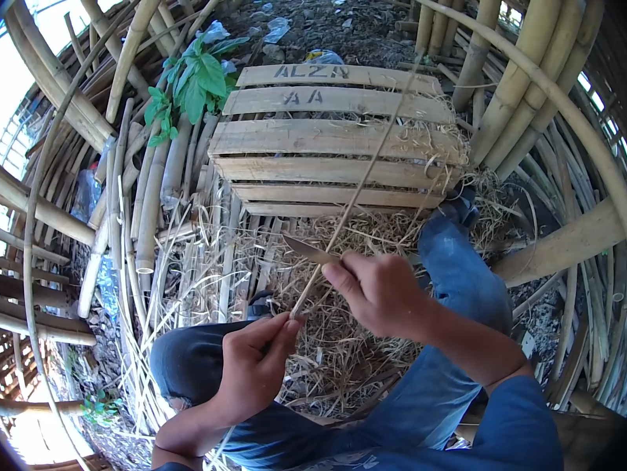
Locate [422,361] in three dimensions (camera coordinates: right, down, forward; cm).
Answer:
(19.3, 22.3, 35.1)

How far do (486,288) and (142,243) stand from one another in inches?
37.90

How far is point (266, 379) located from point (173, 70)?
1.254m

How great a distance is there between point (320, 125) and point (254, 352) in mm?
459

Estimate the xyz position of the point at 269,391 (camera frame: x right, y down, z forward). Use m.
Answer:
(-0.041, 0.152, 0.195)

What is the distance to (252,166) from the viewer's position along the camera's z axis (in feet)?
1.730

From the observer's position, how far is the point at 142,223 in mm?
722

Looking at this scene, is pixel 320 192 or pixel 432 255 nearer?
pixel 432 255

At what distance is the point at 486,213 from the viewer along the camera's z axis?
2.354 ft

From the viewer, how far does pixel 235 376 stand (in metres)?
0.191

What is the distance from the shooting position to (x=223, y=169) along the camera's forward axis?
21.30 inches

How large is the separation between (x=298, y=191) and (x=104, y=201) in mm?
918

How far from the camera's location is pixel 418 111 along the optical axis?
19.25 inches

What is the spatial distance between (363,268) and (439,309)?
114mm

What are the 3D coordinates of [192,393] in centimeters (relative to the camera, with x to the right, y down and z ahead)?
(-16.9, 22.6, 25.5)

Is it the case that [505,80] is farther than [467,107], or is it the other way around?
[467,107]

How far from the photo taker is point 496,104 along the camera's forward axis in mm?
496

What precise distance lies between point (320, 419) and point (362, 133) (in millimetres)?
711

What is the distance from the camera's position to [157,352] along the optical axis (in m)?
0.266

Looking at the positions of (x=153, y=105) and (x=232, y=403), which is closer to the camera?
(x=232, y=403)

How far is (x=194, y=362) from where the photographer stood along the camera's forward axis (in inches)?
11.00

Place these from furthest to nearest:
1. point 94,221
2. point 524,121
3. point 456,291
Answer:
1. point 94,221
2. point 524,121
3. point 456,291

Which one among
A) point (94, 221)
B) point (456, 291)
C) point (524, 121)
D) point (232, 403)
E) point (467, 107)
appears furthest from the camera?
point (467, 107)
